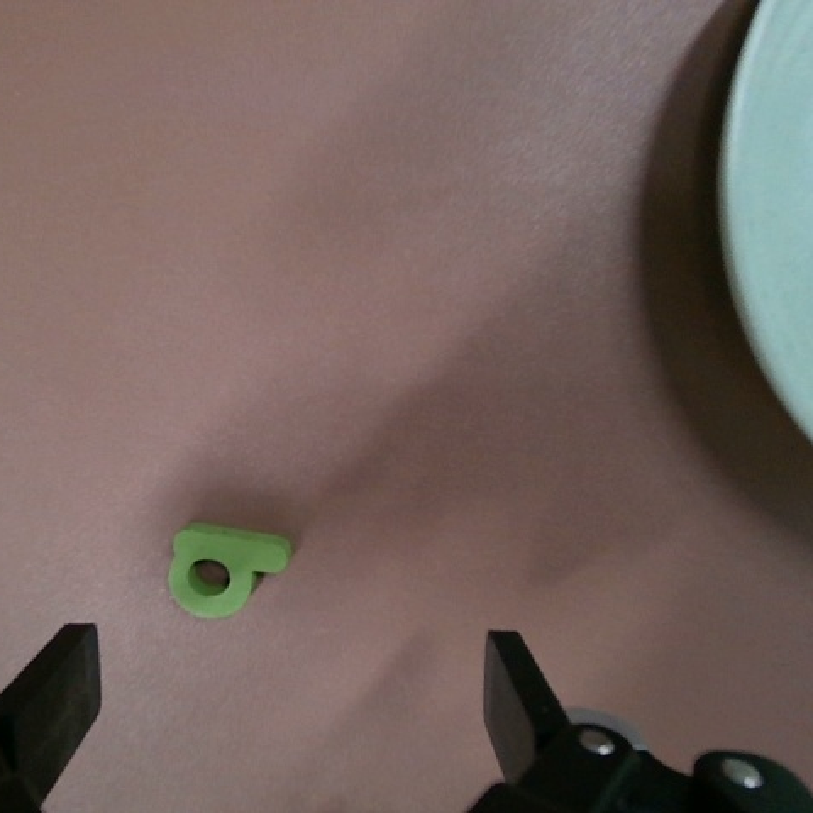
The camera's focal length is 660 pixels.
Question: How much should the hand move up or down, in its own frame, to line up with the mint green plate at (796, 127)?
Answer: Go 14 centimetres up.

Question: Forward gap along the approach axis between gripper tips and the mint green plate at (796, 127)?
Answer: I'd say 2 centimetres.

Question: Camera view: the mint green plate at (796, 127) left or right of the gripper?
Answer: Pretty sure it's right.

